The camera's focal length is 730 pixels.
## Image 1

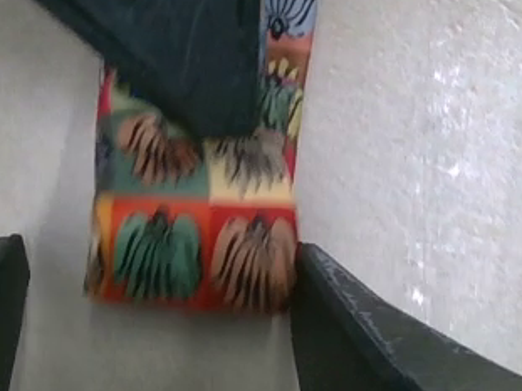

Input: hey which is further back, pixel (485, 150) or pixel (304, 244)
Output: pixel (485, 150)
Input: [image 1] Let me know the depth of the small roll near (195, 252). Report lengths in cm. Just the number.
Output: 13.5
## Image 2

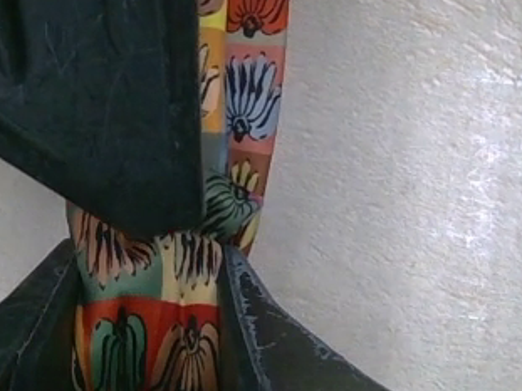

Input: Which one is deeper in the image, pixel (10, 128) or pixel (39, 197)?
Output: pixel (39, 197)
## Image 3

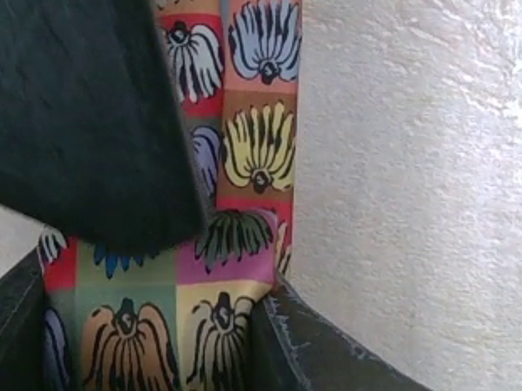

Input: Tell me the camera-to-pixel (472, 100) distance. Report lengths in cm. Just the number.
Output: 16.0
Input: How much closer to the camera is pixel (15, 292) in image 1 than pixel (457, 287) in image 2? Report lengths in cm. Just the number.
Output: 2.5
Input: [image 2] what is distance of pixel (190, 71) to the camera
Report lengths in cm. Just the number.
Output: 9.1
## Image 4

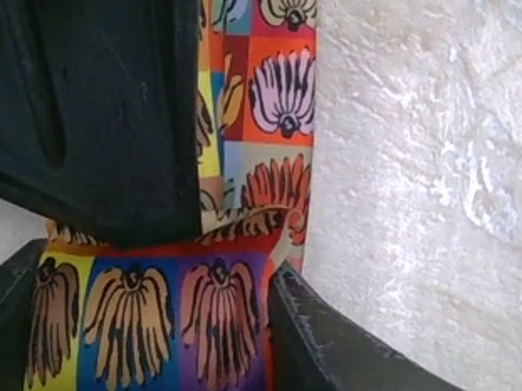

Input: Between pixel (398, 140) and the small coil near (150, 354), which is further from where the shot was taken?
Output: pixel (398, 140)
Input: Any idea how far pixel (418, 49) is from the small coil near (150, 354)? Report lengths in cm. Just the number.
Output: 9.6
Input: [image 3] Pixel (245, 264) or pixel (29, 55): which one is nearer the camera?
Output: pixel (29, 55)
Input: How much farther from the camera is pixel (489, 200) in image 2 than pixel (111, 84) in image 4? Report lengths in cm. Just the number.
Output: 6.8
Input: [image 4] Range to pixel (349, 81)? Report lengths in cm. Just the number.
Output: 16.7
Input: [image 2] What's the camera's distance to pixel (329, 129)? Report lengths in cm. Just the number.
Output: 16.3
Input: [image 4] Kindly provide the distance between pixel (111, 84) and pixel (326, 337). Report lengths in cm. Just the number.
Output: 4.4
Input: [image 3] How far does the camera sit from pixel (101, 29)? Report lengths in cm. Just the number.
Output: 7.5
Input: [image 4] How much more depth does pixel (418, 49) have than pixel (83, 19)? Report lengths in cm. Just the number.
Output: 8.2
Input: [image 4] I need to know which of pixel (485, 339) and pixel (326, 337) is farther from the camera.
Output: pixel (485, 339)
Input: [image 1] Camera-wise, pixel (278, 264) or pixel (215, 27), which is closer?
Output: pixel (215, 27)
